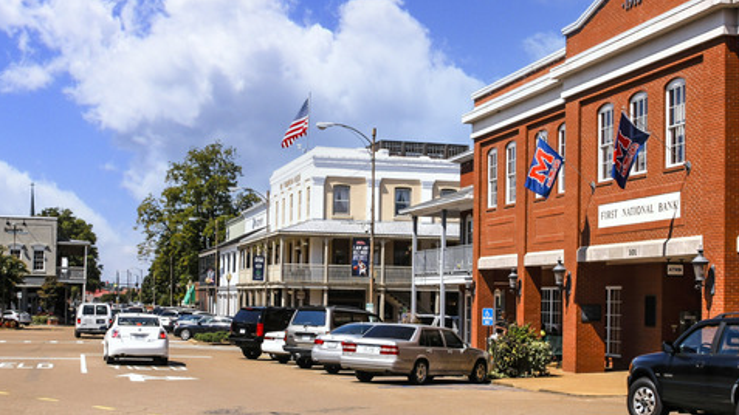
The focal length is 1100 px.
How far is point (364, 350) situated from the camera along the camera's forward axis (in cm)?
2542

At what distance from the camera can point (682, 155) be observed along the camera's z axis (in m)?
25.5

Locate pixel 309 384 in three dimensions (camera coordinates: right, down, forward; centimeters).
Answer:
(-134, 394, 2470)

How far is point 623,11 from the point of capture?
27.9 m

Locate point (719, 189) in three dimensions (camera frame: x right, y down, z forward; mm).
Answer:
(7382, -379, 23301)

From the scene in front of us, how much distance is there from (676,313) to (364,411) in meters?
13.5

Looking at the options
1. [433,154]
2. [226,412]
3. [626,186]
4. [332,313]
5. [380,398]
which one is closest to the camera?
[226,412]

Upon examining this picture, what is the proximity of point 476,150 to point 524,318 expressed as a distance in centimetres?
705

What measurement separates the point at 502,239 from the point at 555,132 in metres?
4.64

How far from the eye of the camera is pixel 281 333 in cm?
3505

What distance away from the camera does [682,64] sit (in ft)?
82.9

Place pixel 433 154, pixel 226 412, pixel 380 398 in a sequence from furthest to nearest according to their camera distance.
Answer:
1. pixel 433 154
2. pixel 380 398
3. pixel 226 412

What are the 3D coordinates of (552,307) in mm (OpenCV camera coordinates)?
(5626, 3069, 34127)

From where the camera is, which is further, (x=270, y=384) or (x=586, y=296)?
(x=586, y=296)

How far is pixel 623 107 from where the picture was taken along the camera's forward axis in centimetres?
2780

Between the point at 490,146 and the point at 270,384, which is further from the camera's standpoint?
the point at 490,146

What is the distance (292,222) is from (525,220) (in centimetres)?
3565

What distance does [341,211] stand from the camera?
209 ft

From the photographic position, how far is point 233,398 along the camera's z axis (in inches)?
789

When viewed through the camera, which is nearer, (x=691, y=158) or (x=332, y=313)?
(x=691, y=158)

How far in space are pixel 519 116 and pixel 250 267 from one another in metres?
42.1

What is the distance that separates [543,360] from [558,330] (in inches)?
253

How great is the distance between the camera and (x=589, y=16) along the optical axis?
96.7ft
